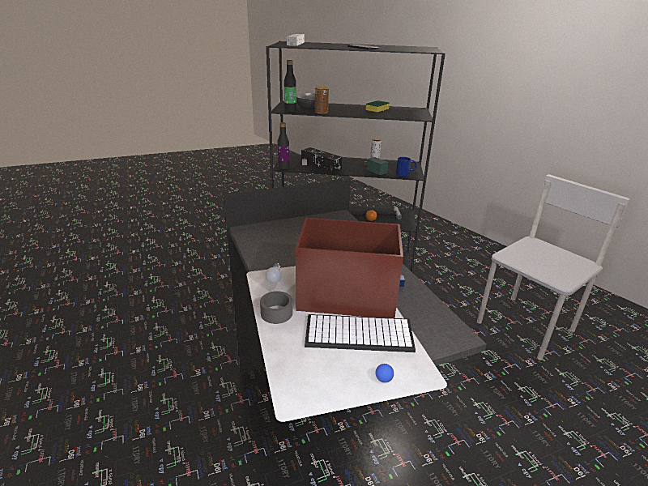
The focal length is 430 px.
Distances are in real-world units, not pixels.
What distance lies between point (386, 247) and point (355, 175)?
2.920 ft

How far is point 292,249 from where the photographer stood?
164.6cm

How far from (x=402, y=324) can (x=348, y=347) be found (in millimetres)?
186

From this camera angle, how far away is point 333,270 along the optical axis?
123.5 cm

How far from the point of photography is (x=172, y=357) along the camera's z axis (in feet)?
7.496

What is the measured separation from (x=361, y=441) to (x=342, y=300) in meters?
0.918

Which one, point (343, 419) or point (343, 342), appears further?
point (343, 419)

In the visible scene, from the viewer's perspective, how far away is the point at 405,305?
135.7 cm

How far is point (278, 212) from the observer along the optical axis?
6.046 ft

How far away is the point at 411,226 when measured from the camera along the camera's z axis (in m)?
2.377

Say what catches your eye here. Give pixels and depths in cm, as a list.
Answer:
- keyboard (359,333): 121.4 cm
- ball (385,373): 105.6 cm
- bulb (274,274): 141.4 cm

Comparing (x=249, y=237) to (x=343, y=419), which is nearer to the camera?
(x=249, y=237)

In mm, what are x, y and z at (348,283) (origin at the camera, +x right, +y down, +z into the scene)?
(72, 118, 1252)

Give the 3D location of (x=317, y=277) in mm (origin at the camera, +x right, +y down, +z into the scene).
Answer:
(-18, 100, 1252)

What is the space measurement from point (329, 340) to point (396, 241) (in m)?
0.384

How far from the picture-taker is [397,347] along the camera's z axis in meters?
1.171

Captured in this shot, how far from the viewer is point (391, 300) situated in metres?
1.264

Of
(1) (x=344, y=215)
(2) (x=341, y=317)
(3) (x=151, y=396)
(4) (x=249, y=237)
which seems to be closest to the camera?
(2) (x=341, y=317)
